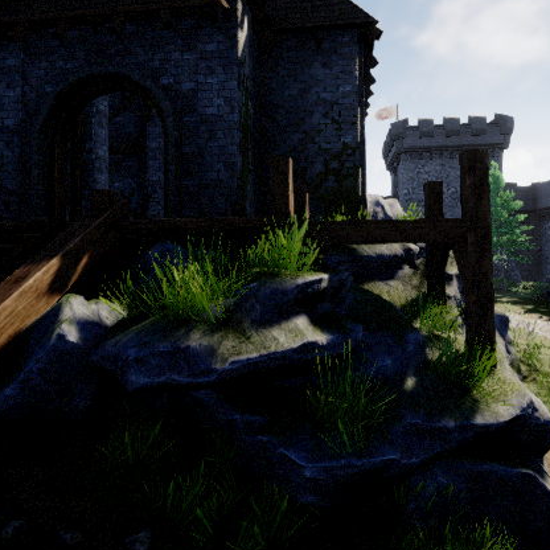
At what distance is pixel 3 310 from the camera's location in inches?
195

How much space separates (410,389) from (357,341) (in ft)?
3.03

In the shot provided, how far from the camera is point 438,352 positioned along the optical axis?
20.9 ft

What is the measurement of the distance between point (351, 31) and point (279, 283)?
393 inches

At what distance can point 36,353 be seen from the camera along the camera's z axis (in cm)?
451

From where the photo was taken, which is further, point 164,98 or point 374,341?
point 164,98

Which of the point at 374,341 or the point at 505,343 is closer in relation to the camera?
the point at 374,341

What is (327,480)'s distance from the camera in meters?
4.36

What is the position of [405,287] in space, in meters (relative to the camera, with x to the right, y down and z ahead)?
(2.91, 0.24, 9.41)

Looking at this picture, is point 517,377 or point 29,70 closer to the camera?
point 29,70

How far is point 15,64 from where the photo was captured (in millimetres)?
10087

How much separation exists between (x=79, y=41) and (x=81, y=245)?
6566 mm

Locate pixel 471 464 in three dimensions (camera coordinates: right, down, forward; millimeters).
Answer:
(2340, 2219, 5231)

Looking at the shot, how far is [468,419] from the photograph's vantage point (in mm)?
5127

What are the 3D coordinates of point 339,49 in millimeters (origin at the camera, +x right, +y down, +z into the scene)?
(1894, -6648, 11729)

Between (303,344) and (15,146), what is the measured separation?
9382 millimetres

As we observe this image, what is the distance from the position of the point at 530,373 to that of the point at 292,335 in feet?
32.9

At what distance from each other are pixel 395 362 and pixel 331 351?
1.16 metres

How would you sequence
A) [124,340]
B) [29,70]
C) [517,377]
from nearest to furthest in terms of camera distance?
1. [124,340]
2. [29,70]
3. [517,377]

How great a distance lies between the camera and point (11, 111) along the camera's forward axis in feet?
33.4

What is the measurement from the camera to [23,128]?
1020cm

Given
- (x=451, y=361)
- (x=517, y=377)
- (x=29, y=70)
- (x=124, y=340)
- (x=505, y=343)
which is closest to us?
(x=124, y=340)

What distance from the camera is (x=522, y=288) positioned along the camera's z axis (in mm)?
28509
